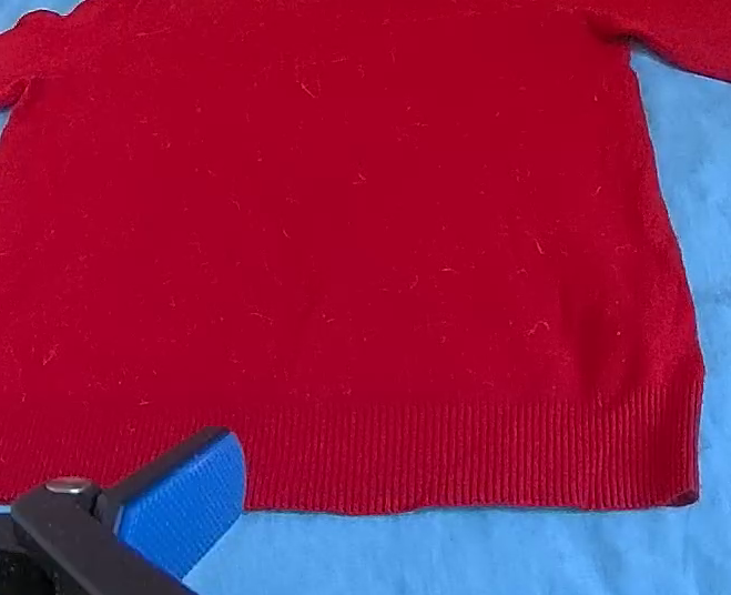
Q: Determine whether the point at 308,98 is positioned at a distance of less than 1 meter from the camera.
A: Yes.
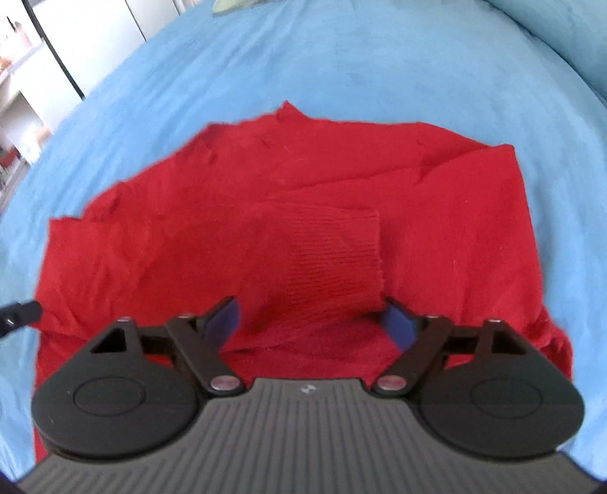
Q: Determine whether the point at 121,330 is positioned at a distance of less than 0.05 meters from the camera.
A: No.
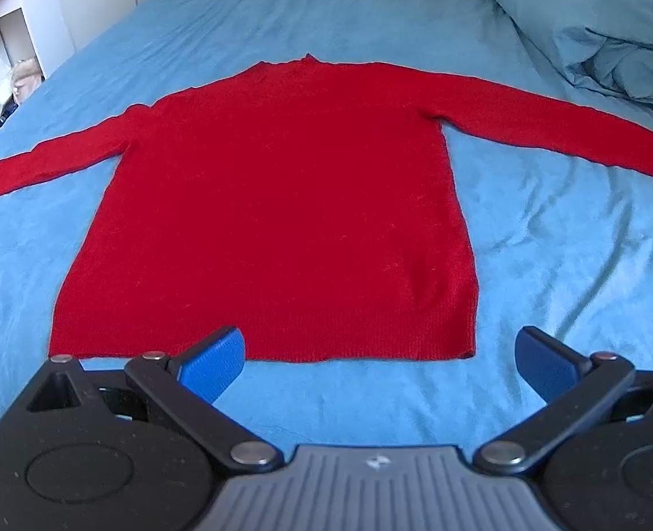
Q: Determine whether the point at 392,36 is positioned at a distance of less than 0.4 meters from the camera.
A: No.
